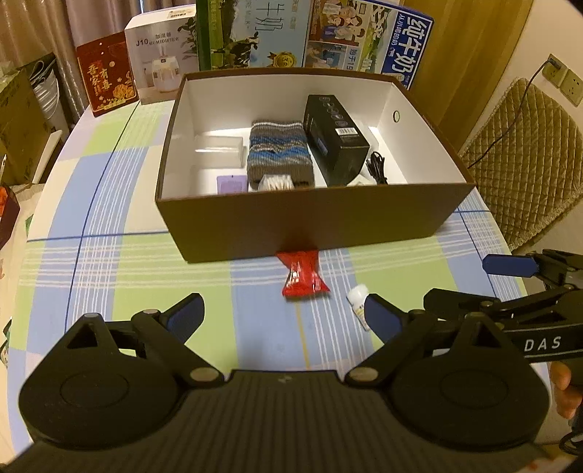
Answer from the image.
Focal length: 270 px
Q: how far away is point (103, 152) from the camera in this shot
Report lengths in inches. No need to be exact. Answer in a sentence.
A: Point (103, 152) is at a depth of 15 inches.
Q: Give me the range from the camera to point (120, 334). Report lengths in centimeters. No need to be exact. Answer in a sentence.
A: Point (120, 334) lies at roughly 8 centimeters from the camera.
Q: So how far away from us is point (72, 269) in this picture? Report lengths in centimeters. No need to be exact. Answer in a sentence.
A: Along the camera's viewing axis, point (72, 269) is 28 centimeters out.
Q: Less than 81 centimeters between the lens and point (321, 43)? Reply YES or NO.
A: YES.
